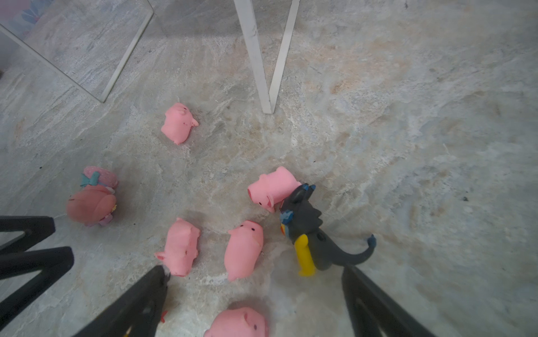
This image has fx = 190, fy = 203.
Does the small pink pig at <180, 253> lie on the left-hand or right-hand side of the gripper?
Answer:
left
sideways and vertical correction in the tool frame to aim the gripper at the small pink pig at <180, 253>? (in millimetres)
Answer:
left by 71 mm; down by 52 mm
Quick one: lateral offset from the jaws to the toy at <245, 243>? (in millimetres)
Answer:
left by 11 mm
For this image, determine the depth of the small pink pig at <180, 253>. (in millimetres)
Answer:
about 171 mm
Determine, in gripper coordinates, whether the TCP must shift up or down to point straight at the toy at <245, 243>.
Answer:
down
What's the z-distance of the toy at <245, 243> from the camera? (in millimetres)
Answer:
about 163 mm
